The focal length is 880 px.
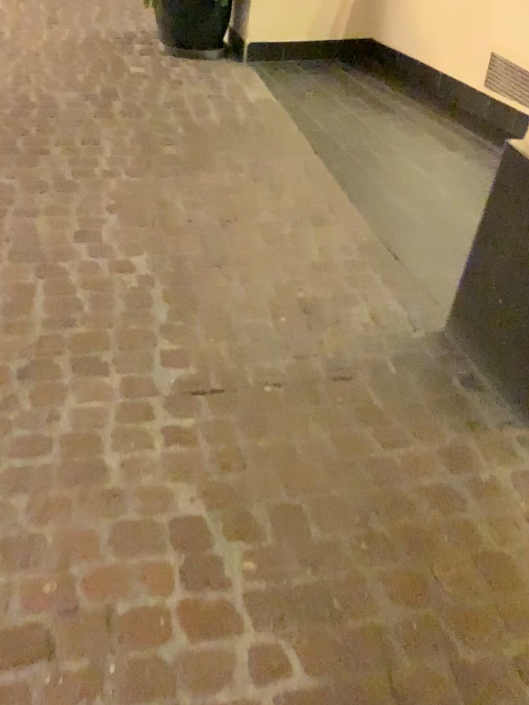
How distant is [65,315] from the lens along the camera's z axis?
2.34 metres

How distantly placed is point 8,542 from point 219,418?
0.58 m

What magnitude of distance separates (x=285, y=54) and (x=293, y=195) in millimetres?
1929

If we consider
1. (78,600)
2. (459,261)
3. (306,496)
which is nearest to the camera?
(78,600)

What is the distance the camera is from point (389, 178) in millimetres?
3399

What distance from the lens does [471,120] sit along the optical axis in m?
4.05

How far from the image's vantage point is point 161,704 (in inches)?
52.8

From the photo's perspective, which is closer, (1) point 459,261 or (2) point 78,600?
(2) point 78,600

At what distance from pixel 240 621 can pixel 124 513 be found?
1.11 feet

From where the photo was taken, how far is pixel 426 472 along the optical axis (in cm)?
190

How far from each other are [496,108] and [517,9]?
423mm

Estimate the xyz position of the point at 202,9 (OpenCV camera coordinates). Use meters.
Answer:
(-0.32, -1.76, 4.66)

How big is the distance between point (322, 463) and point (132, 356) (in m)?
0.59

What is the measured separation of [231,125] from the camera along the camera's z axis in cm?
384

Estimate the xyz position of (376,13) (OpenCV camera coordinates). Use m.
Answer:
(0.58, -1.77, 4.75)

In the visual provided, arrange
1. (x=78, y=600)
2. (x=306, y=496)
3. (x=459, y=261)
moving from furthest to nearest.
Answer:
(x=459, y=261) > (x=306, y=496) > (x=78, y=600)

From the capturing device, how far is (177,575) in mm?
1578

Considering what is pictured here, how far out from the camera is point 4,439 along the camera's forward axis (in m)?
1.85

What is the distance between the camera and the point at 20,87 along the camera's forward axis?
404 centimetres

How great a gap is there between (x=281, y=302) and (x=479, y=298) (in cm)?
56

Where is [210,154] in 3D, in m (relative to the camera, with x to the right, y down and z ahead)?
(-0.21, -0.78, 3.52)
